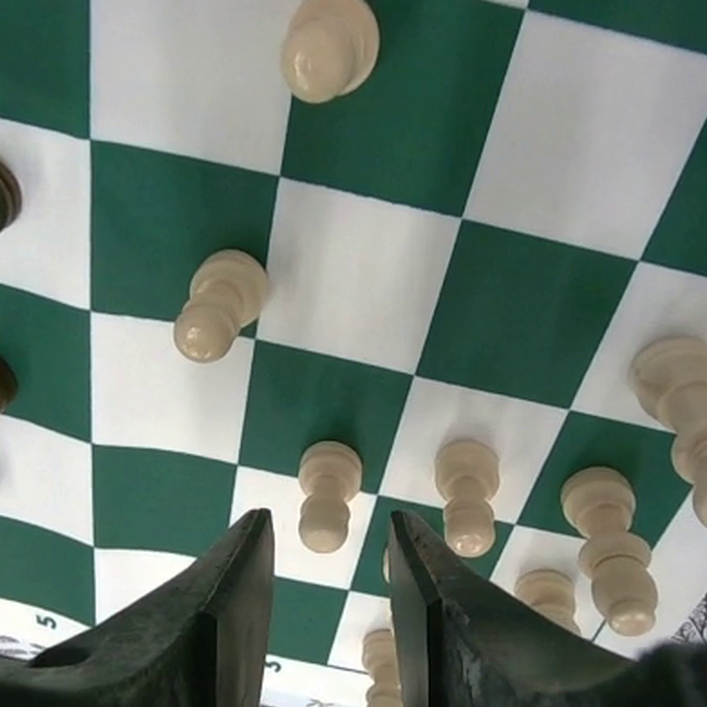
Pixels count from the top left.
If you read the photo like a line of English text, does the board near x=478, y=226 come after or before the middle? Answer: after
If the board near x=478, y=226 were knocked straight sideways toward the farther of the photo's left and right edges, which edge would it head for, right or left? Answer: left
